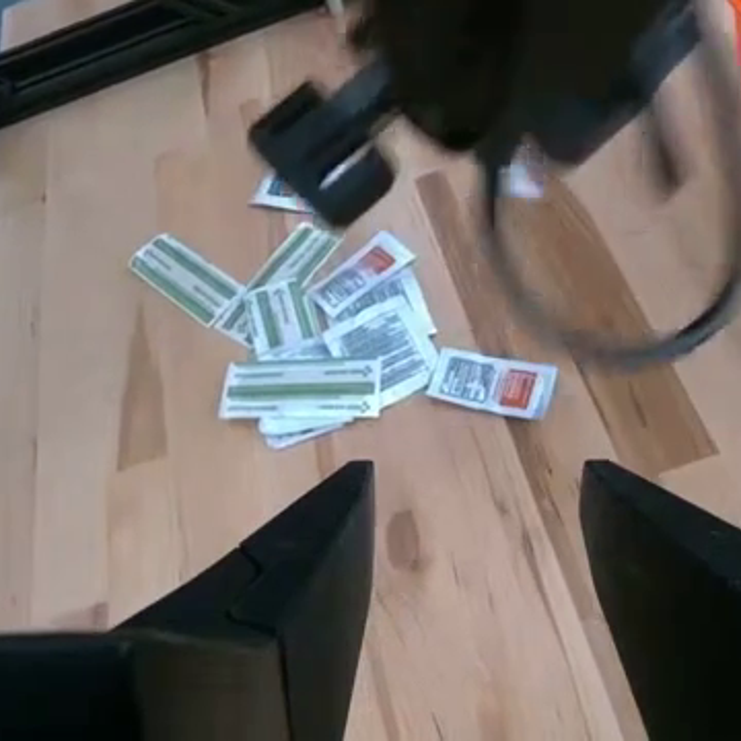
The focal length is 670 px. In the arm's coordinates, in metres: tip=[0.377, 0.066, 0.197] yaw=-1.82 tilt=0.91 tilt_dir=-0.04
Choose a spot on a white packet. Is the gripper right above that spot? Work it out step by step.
White packet: pixel (490, 383)
Going straight down, the gripper lands at: (576, 650)
Offset right in the image ≈ -0.029 m
Offset up in the image ≈ 0.129 m
Image right, in the arm's axes = (cos(yaw), sin(yaw)) = (cos(-1.82), sin(-1.82)) = (-0.247, -0.969)
Image up, in the arm's axes = (-sin(yaw), cos(yaw)) = (0.969, -0.247)
Move = offset right × image right + offset up × image up = -0.029 × (-0.247, -0.969) + 0.129 × (0.969, -0.247) = (0.132, -0.004) m
New position = tip + move = (0.377, 0.066) + (0.132, -0.004) = (0.509, 0.062) m
Distance to move = √(0.132² + (-0.004)²) = 0.132 m
Lined up (within 0.02 m)? 0.132 ≥ 0.02, so no
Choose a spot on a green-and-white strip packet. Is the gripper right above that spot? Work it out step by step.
Green-and-white strip packet: pixel (175, 270)
Going straight down, the gripper lands at: (576, 650)
Offset right in the image ≈ -0.228 m
Offset up in the image ≈ 0.234 m
Image right, in the arm's axes = (cos(yaw), sin(yaw)) = (cos(-1.82), sin(-1.82)) = (-0.247, -0.969)
Image up, in the arm's axes = (-sin(yaw), cos(yaw)) = (0.969, -0.247)
Move = offset right × image right + offset up × image up = -0.228 × (-0.247, -0.969) + 0.234 × (0.969, -0.247) = (0.283, 0.163) m
New position = tip + move = (0.377, 0.066) + (0.283, 0.163) = (0.660, 0.229) m
Distance to move = √(0.283² + 0.163²) = 0.327 m
Lined up (within 0.02 m)? 0.327 ≥ 0.02, so no
